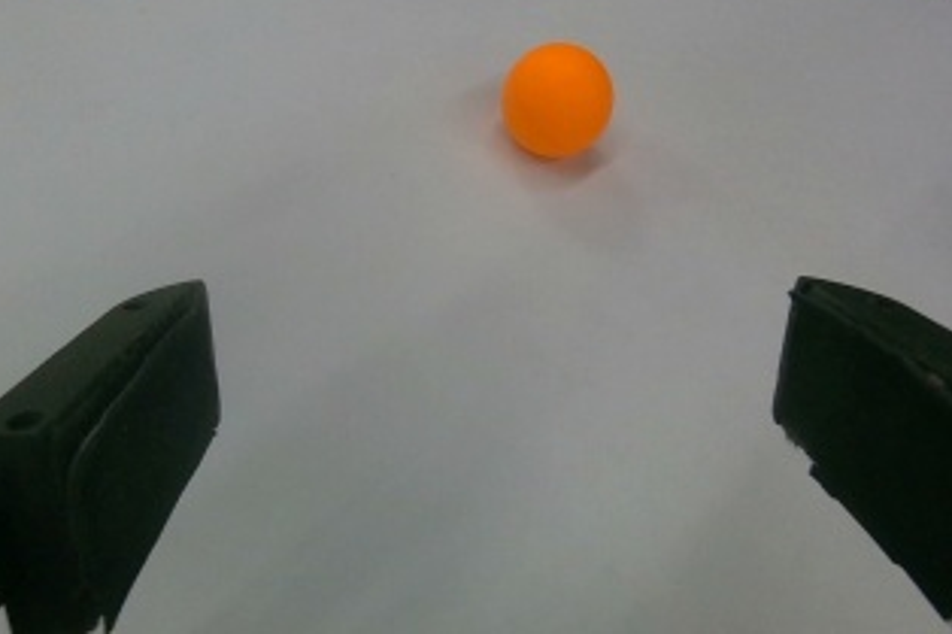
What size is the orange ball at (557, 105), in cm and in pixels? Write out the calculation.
Physical size: about 4.2 cm
Edges: (557, 40), (557, 162)
Size in pixels = 162 - 40 = 122 px
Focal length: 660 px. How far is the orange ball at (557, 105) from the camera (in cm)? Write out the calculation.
Depth = focal length * physical size / size in pixels = 660 * 4.2 / 122 = 22.7 cm
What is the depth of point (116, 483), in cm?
6.9
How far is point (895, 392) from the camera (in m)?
0.063
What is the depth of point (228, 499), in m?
0.161
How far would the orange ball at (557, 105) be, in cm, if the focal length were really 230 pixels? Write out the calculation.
Depth = focal length * physical size / size in pixels = 230 * 4.2 / 122 = 7.9 cm
